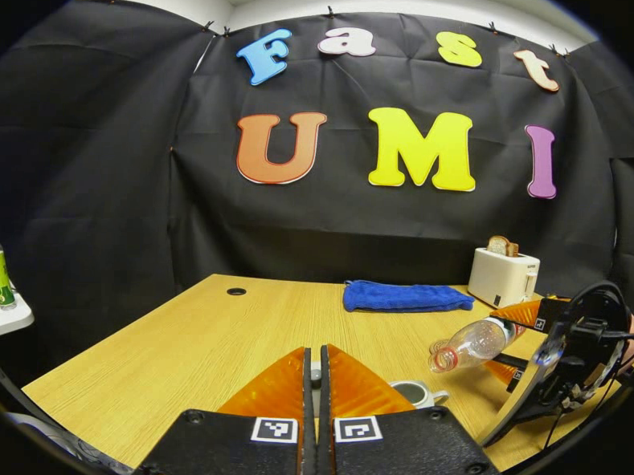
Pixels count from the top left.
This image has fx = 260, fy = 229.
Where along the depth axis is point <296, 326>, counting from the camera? Point <296, 326> sits about 48.8 centimeters away.
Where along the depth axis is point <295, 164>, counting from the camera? About 80.4 centimeters from the camera.
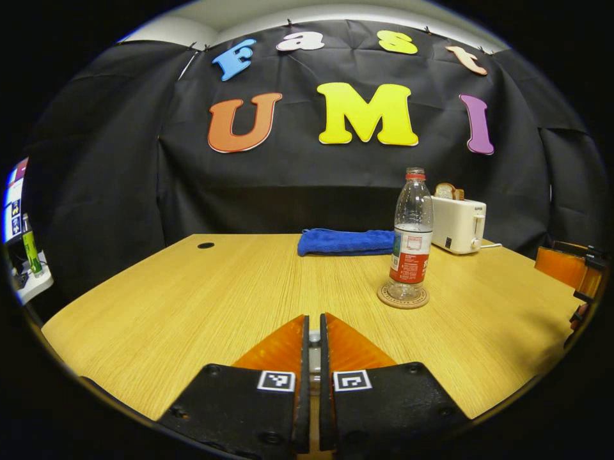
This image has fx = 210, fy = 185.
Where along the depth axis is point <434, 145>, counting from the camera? Point <434, 145> sits about 55.7 centimeters away.
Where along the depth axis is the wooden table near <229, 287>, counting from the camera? About 33.8 centimeters from the camera.
